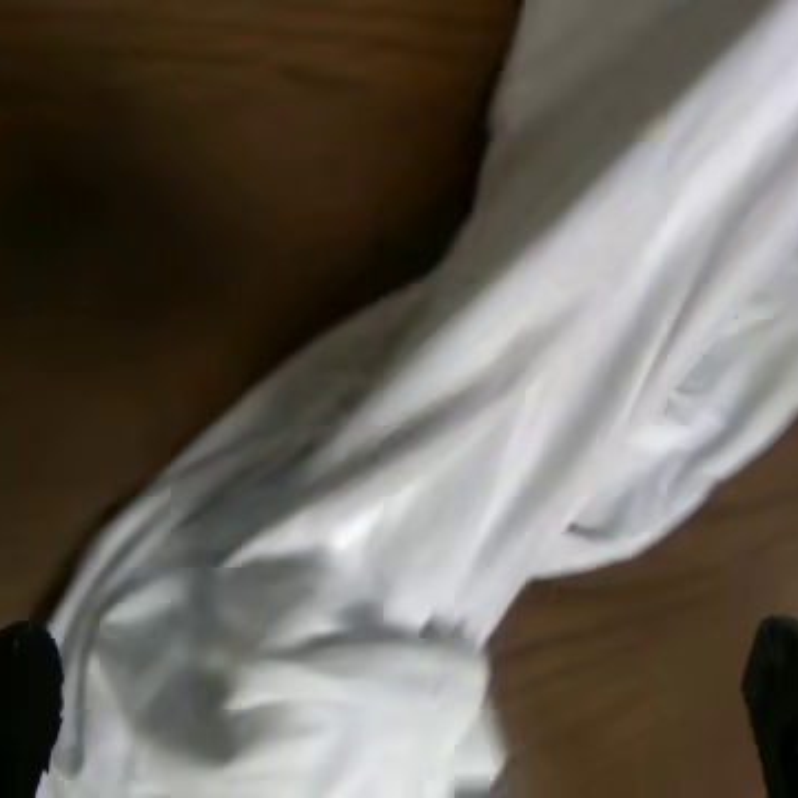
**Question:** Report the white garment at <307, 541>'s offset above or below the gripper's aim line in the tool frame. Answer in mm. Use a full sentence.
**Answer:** The up/down offset of the white garment at <307, 541> from the tool axis, in the tool frame, is 86 millimetres down.

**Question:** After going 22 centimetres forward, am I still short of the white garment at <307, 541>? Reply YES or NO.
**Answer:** NO

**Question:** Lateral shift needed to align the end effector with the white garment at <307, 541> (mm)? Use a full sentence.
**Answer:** The left/right gap between the gripper fingers and the white garment at <307, 541> measures 29 millimetres left.

